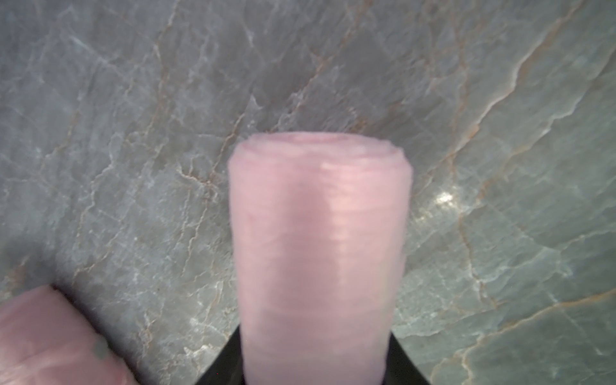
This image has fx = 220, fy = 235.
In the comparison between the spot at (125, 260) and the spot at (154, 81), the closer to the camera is the spot at (154, 81).
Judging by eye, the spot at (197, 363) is 5 in from the camera.
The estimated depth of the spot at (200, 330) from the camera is 5 in.
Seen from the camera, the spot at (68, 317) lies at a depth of 5 in.
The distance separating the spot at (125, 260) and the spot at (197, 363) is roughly 3 in.
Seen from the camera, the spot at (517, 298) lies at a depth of 4 in.
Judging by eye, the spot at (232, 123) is 4 in from the camera.
